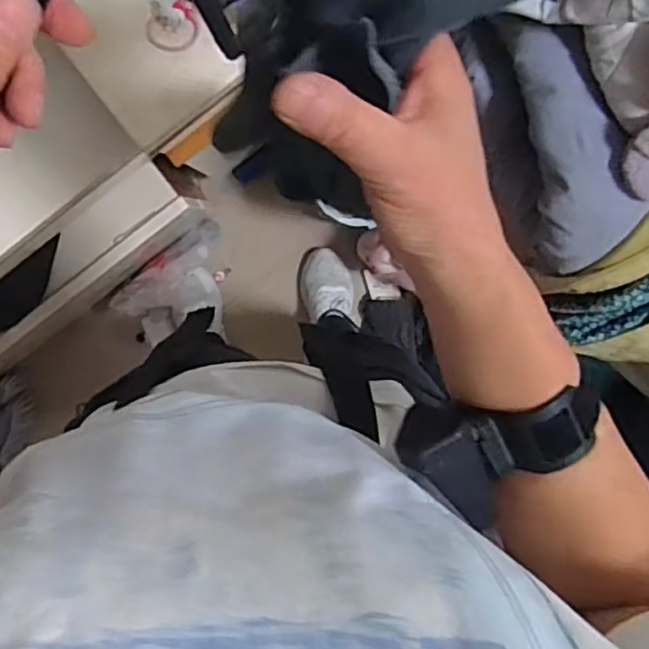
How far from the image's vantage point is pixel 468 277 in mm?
284

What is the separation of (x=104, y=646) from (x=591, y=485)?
23.6cm

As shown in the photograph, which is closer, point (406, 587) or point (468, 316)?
point (406, 587)

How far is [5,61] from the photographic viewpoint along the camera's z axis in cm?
19.5

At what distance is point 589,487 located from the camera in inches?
12.96

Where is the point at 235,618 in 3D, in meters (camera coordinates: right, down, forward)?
(-0.029, 0.093, 0.212)

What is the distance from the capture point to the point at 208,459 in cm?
29.0

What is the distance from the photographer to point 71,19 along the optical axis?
0.22m

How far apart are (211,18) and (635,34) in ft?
1.94

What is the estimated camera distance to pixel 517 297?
297mm

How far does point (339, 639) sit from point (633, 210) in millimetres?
708

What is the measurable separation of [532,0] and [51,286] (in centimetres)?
66.7

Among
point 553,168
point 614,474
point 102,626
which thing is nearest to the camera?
point 102,626

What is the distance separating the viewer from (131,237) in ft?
2.90

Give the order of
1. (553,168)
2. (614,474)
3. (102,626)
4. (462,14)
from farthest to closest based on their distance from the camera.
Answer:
1. (553,168)
2. (614,474)
3. (462,14)
4. (102,626)

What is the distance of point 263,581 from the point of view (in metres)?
0.23

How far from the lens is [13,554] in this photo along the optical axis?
0.22m

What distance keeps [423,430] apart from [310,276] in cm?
105.4

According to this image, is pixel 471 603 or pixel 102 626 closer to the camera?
pixel 102 626

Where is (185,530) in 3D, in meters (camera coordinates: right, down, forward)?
(-0.052, 0.076, 0.245)

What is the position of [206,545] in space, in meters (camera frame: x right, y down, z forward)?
(-0.043, 0.080, 0.239)

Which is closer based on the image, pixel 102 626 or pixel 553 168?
pixel 102 626

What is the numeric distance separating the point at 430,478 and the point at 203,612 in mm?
129
